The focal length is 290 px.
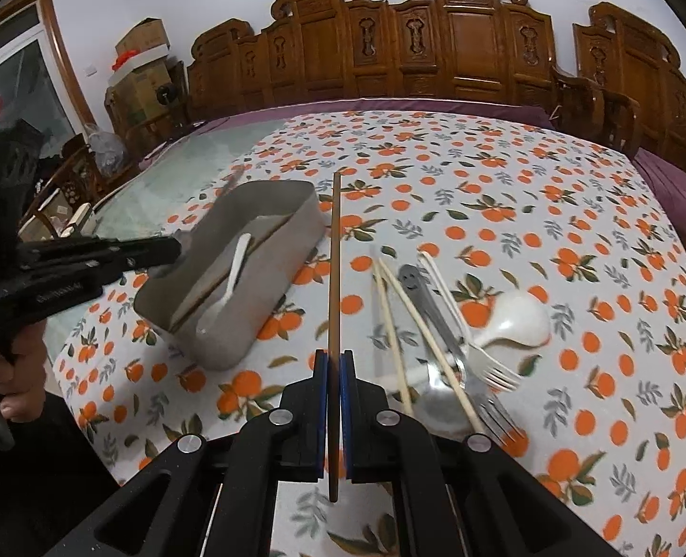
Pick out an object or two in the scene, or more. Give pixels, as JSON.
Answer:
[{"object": "brown chopstick", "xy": [335, 262]}]

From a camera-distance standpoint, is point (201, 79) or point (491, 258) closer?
point (491, 258)

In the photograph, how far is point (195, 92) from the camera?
1502 mm

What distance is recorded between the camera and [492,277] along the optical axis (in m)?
0.241

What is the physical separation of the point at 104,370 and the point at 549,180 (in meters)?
0.636

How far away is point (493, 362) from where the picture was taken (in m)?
0.170

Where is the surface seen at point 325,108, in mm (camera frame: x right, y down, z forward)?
(-67, -713, 1081)

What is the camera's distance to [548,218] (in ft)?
0.918

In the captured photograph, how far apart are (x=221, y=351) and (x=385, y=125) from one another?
0.524 metres

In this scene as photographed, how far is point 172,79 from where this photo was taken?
1469 millimetres

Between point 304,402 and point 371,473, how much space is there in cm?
3.1

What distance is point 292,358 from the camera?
22.5 cm

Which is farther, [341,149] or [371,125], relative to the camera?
[371,125]

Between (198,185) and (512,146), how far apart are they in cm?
60.1

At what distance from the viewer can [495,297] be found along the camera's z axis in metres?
0.226

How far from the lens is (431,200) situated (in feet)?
1.089

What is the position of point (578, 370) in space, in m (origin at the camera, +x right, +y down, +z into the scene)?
(0.186, 0.069, 0.165)

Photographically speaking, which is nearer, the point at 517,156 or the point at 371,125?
the point at 517,156
